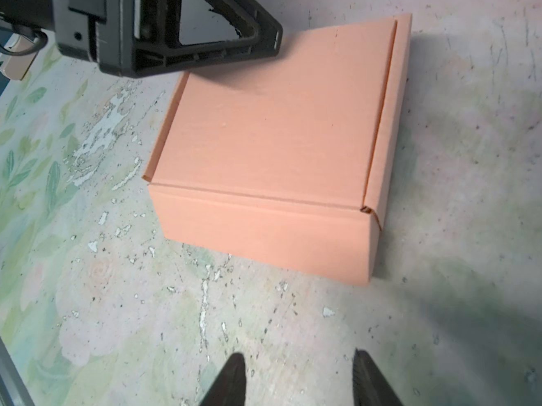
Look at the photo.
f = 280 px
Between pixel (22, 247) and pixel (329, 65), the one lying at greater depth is pixel (22, 247).
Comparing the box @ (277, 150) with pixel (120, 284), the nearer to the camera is the box @ (277, 150).
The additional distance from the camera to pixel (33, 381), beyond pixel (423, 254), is 11.4 centimetres.
